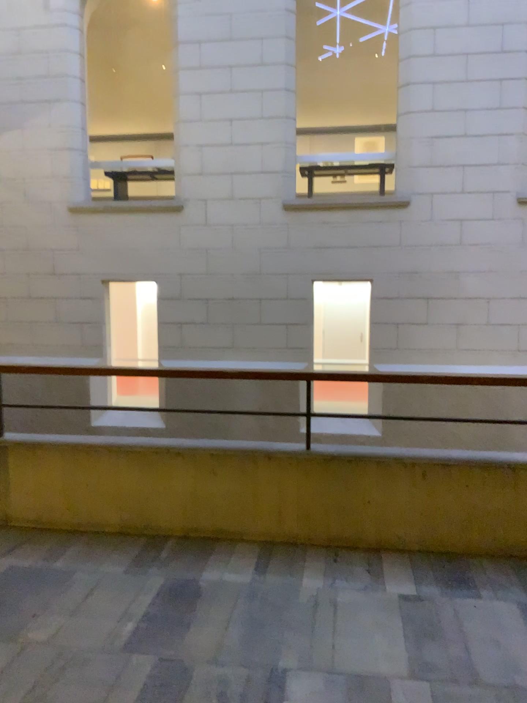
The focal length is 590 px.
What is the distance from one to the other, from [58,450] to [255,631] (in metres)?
1.64

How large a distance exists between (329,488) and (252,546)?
0.51 metres

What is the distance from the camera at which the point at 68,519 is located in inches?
133

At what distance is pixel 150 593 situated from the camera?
8.68ft

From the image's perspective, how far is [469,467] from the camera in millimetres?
3059

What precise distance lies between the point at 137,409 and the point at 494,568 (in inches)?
81.6

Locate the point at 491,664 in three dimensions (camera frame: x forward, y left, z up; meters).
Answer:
(2.16, -0.85, -1.18)

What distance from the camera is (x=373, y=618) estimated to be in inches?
96.7

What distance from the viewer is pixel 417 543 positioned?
3109 mm

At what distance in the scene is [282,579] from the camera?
2.78 meters

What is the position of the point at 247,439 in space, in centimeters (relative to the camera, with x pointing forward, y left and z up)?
(323, 8, -53)

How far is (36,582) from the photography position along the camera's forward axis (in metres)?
2.74

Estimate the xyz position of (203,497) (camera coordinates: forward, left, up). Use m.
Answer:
(3.27, 0.33, -0.85)

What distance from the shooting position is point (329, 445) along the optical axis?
317cm

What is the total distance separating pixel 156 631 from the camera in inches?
92.5

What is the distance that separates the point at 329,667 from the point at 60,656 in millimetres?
1003

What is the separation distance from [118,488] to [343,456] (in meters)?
1.29

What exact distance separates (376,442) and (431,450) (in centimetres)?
29
